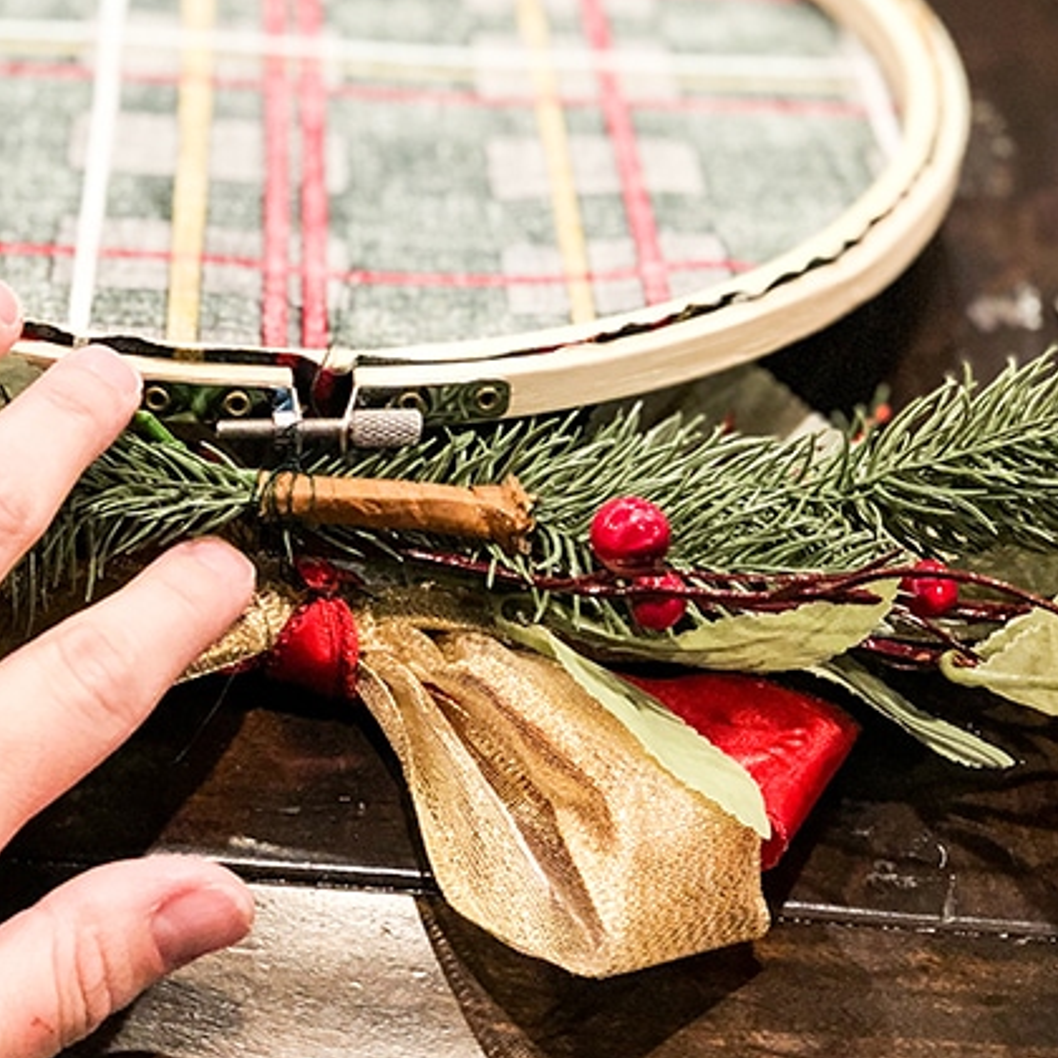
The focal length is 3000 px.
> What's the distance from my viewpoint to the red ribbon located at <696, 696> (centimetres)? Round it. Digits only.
46
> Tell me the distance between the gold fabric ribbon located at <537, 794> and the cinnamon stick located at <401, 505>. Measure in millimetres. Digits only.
47
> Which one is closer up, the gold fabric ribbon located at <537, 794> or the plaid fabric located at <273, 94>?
gold fabric ribbon
